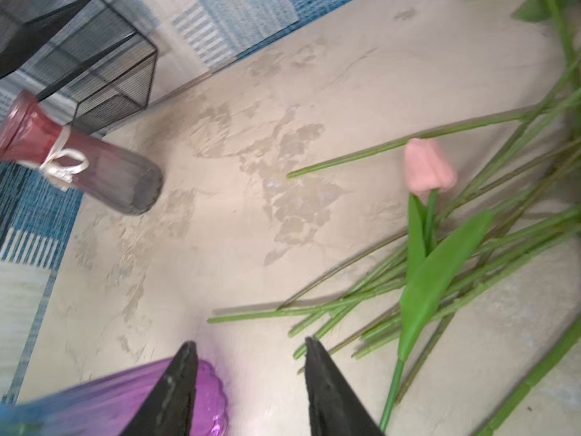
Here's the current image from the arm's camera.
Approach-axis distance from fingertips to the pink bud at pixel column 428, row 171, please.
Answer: 13.5cm
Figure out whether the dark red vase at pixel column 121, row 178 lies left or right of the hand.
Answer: Left
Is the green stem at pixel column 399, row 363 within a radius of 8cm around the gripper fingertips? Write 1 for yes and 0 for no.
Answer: 0
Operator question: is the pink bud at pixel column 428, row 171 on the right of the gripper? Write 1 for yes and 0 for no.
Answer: 1
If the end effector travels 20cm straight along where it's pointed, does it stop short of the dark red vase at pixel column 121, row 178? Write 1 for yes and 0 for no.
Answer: 1
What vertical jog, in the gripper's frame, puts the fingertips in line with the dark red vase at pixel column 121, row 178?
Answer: 6.8cm down
